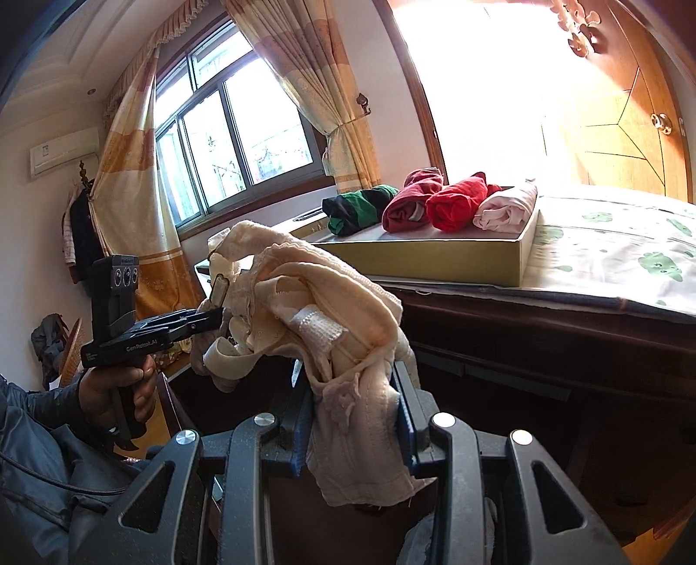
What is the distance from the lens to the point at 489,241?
0.409 ft

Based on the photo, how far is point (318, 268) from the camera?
0.097 m

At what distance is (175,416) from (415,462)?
23.0cm

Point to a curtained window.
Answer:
[230, 134]

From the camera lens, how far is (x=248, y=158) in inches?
55.46

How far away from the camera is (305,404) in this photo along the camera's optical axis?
0.279 feet

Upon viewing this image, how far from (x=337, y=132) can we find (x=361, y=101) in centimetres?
20.0

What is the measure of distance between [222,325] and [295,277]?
182 mm

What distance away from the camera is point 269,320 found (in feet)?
0.325

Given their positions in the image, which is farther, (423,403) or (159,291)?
(159,291)

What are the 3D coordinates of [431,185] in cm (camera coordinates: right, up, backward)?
(9.5, 13.7, -28.6)

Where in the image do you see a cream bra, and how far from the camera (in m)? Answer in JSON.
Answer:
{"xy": [330, 313], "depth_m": 0.098}

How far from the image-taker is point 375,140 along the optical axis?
3.635ft

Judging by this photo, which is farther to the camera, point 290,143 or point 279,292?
point 290,143

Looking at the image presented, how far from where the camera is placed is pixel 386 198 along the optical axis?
1.195 ft

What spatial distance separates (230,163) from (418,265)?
177.6cm

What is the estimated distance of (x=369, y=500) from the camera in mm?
83

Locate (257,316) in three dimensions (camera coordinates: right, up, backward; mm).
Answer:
(-36, -6, -100)
